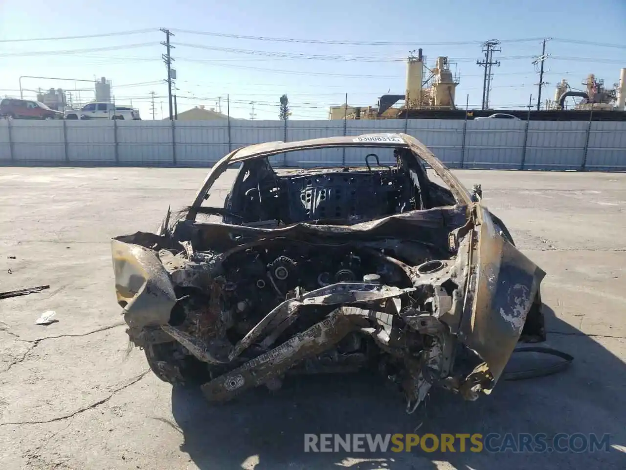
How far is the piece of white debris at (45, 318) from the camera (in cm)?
442.4
